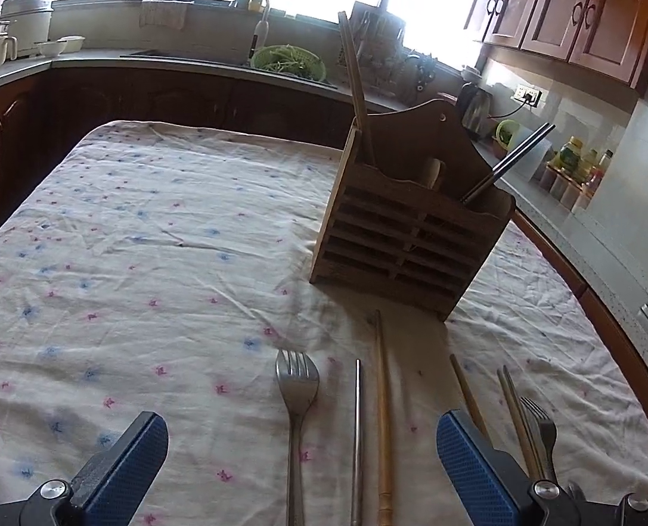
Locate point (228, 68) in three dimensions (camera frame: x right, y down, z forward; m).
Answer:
(-0.303, -0.665, 1.089)

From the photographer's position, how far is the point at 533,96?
1422 millimetres

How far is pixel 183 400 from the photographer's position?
7.61 inches

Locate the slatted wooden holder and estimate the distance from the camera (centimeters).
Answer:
[412,233], 30.0 centimeters

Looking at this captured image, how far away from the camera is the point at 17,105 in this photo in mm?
809

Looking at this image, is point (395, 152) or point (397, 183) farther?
point (395, 152)

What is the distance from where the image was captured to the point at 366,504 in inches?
6.84

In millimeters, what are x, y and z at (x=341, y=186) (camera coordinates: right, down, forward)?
(14, -59, 282)

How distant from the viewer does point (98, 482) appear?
2.44 inches

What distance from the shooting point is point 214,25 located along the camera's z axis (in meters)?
1.415

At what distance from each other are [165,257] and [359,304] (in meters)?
0.174

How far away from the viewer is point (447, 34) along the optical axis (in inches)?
67.13

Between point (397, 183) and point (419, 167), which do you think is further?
point (419, 167)

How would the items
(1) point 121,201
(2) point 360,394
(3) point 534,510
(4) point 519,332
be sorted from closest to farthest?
(3) point 534,510, (2) point 360,394, (1) point 121,201, (4) point 519,332

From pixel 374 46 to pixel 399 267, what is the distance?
4.891 feet

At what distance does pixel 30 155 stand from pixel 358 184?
132.7 centimetres

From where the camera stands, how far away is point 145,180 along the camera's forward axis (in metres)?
0.402

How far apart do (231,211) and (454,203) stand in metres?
0.230
